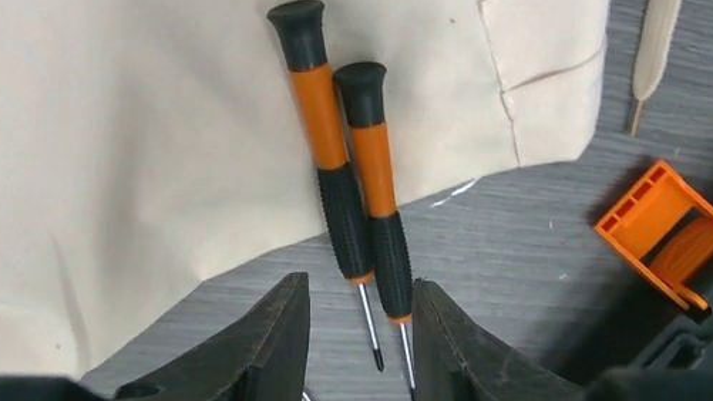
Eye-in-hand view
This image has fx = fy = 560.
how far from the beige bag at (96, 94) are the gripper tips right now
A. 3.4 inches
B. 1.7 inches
A. 3.4 inches
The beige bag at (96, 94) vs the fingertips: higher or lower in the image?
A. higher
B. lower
A. higher
